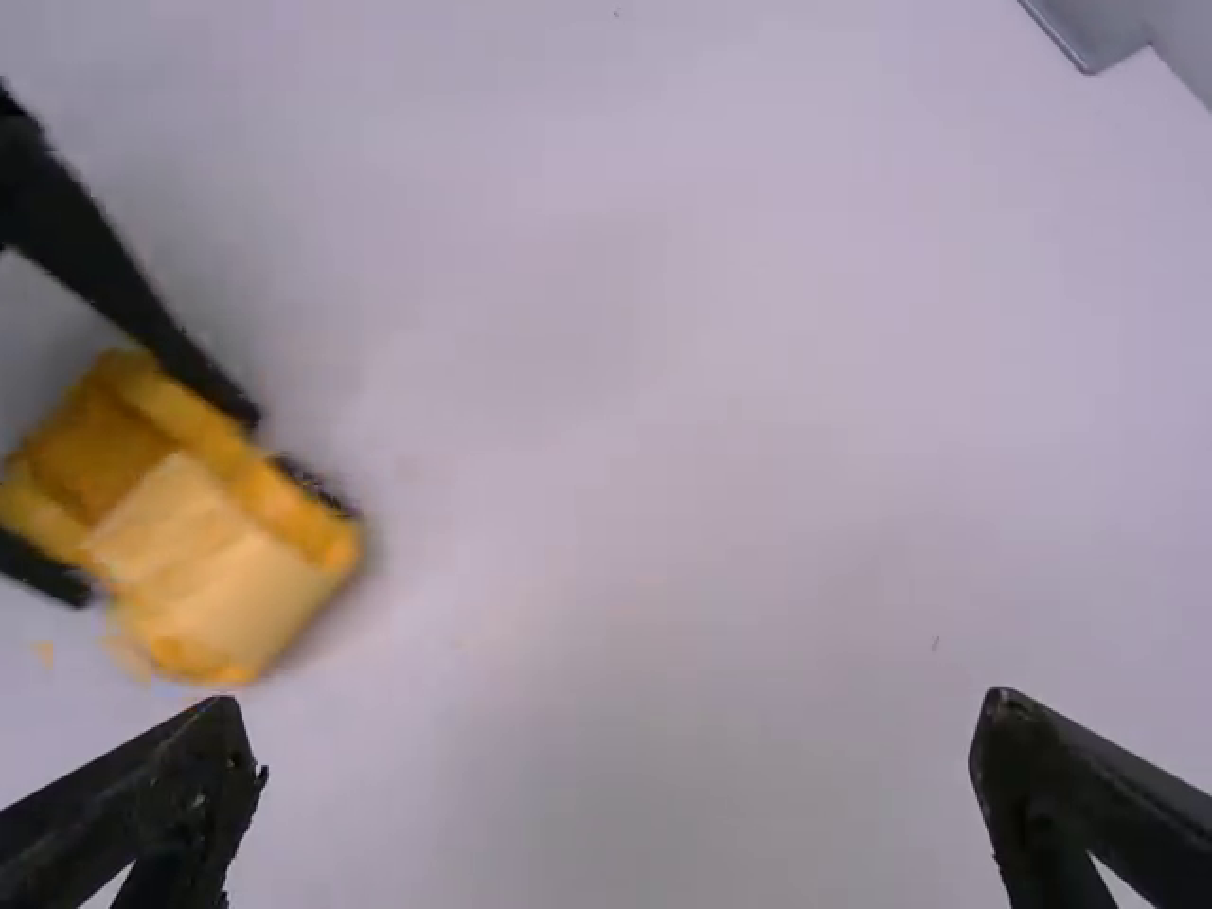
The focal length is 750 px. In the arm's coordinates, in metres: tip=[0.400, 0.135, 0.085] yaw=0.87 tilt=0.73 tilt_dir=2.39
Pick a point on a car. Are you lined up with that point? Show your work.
Car: pixel (218, 570)
Going straight down, the gripper lands at: (594, 702)
Error right in the image ~ -0.096 m
Error up in the image ~ 0.033 m
Image right, in the arm's axes = (cos(yaw), sin(yaw)) = (cos(0.87), sin(0.87)) = (0.645, 0.764)
Image up, in the arm's axes = (-sin(yaw), cos(yaw)) = (-0.764, 0.645)
Move = error right * image right + error up * image up = -0.096 * (0.645, 0.764) + 0.033 * (-0.764, 0.645) = (-0.087, -0.052) m
Goal = tip + move = (0.400, 0.135) + (-0.087, -0.052) = (0.313, 0.083) m
Distance to move = sqrt((-0.087)**2 + (-0.052)**2) = 0.101 m
Lined up (within 0.02 m)? 0.101 >= 0.02, so no
